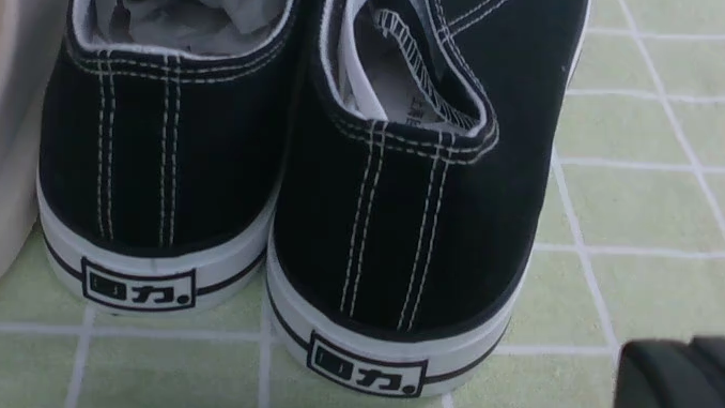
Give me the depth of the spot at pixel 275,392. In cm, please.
The spot at pixel 275,392 sits about 25.9 cm away.
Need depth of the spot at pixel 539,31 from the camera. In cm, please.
24.0 cm from the camera.
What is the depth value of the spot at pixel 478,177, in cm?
I'd estimate 21.6 cm.
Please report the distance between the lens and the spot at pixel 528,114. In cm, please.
It's 23.0 cm away.
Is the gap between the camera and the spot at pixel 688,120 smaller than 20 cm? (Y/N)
N
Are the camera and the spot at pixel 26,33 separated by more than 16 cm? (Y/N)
Y
